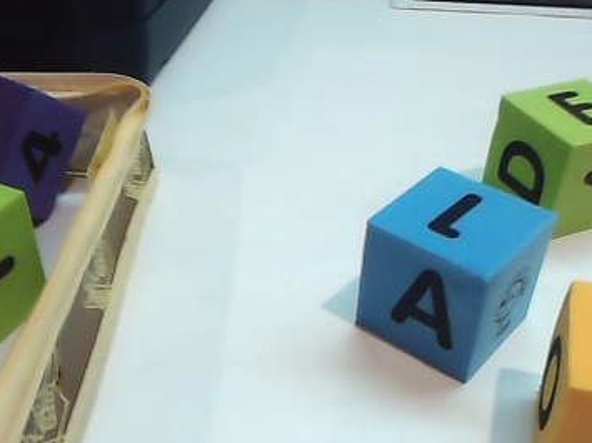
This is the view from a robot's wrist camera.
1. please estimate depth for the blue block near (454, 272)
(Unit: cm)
25.2 cm
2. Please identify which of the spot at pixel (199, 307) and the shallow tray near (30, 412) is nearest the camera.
The shallow tray near (30, 412)
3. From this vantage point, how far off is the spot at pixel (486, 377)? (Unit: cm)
27.5 cm
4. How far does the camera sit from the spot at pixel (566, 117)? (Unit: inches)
13.2 in
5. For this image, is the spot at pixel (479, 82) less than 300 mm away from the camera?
No
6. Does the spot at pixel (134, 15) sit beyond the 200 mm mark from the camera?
Yes
